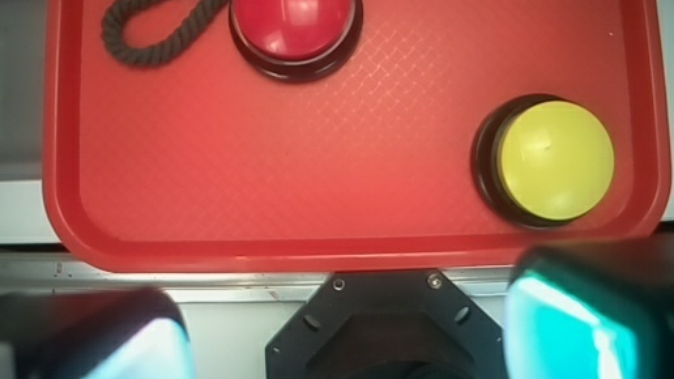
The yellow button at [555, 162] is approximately seven centimetres in width.
